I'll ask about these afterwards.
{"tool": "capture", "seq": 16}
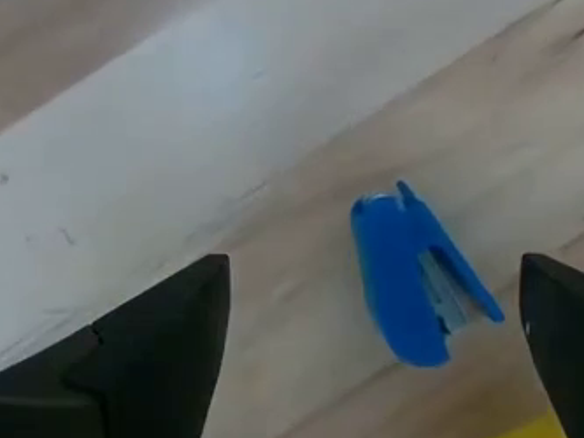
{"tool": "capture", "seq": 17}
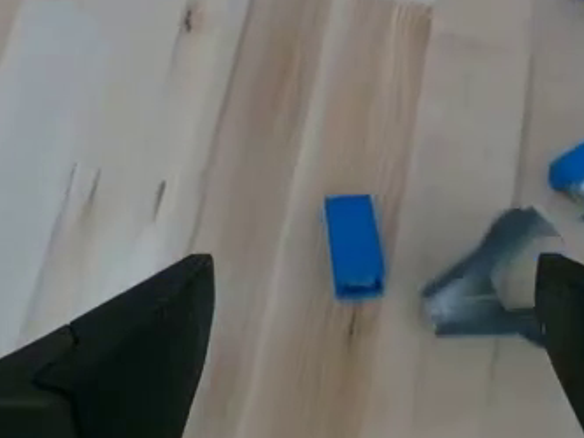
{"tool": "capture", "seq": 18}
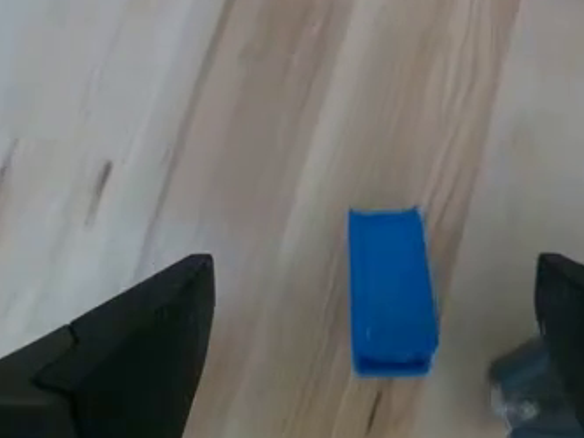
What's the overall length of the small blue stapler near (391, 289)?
1.4 inches.

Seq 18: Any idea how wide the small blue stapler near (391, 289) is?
0.7 inches.

